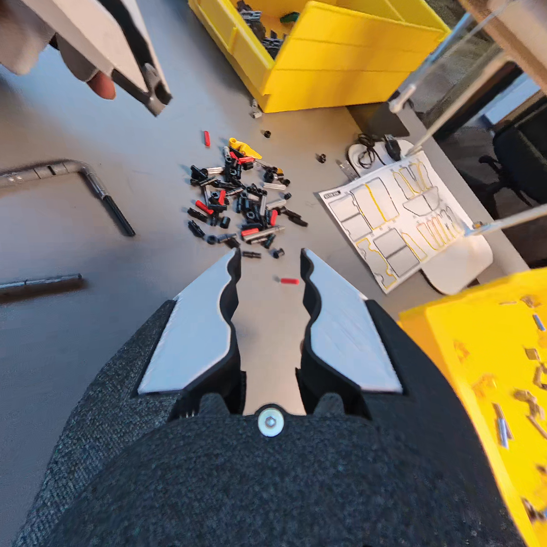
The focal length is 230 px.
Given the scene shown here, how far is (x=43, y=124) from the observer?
174mm

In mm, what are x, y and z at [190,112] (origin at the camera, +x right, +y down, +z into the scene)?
(-83, -162, 231)

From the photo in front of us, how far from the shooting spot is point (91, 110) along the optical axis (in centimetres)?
19.2

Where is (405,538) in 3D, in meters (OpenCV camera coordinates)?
(0.021, 0.043, 0.037)

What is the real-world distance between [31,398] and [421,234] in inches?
14.44

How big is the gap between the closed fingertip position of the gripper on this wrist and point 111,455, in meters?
0.12

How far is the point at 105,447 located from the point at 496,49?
2669 mm

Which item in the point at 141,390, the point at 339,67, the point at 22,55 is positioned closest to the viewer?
the point at 141,390

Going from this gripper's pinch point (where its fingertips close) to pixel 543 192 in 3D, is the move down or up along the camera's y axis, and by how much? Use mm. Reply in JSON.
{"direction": "up", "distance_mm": 445}

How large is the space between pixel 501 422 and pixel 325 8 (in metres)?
0.40

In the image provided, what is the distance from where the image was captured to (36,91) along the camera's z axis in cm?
18.1

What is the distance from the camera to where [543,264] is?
4.475 ft

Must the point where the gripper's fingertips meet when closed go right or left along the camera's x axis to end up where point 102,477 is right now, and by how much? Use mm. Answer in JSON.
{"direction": "left", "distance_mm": 32}

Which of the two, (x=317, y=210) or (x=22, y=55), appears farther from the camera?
(x=317, y=210)

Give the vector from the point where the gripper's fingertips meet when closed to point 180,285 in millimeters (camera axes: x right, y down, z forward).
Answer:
(-68, 23, 15)

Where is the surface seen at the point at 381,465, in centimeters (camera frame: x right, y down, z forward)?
(2.1, 3.8, 4.5)

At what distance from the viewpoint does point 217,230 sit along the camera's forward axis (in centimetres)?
19.4

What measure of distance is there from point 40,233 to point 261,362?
16.9 cm

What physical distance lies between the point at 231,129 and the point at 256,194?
88 millimetres

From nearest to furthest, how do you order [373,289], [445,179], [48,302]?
1. [48,302]
2. [373,289]
3. [445,179]

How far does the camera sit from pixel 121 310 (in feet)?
0.49

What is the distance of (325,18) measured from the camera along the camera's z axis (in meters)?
0.20

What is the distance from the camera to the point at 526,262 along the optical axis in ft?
5.92

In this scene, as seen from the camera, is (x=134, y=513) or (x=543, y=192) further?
(x=543, y=192)

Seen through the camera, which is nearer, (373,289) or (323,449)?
(323,449)

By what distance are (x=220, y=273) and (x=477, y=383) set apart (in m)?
0.28

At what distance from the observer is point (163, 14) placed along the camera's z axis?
0.27 m
